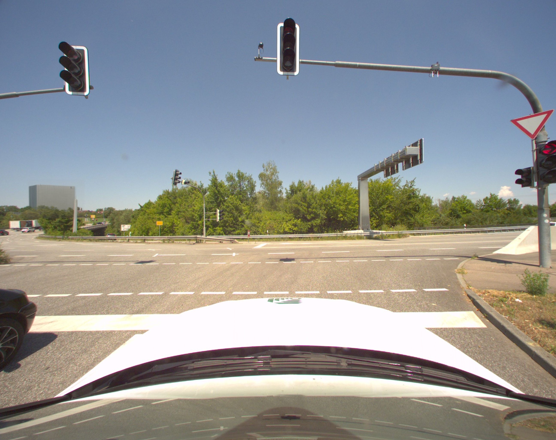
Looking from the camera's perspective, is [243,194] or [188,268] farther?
[243,194]

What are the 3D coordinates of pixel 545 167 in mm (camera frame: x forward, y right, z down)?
(5767, 7303, -1398)

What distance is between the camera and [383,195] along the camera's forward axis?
101 ft

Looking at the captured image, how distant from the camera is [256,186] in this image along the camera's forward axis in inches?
1455

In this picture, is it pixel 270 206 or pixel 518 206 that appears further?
pixel 518 206

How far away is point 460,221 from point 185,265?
100 meters

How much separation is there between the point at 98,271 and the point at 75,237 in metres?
39.1

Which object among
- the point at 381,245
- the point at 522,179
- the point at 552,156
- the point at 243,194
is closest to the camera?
the point at 552,156

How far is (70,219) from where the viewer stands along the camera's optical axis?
42.8m

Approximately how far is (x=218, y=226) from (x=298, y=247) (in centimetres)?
1891

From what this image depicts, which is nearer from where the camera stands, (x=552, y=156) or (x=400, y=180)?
(x=552, y=156)

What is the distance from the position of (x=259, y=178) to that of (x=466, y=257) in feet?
116

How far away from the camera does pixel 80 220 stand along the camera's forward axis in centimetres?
4544

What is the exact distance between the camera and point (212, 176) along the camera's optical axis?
31178 mm

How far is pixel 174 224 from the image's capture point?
36793 mm

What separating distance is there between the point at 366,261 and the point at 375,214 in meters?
29.9

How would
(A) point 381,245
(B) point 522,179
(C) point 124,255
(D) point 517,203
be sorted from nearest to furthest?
(B) point 522,179, (C) point 124,255, (A) point 381,245, (D) point 517,203

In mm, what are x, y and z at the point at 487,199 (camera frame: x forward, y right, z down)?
(79742, 78818, -7464)

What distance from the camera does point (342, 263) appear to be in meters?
7.79

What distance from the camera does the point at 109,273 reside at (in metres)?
6.87

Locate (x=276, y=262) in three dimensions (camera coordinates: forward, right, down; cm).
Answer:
(839, -21, 172)

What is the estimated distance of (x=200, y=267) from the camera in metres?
7.60

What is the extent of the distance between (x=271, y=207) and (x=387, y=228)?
19.7 m
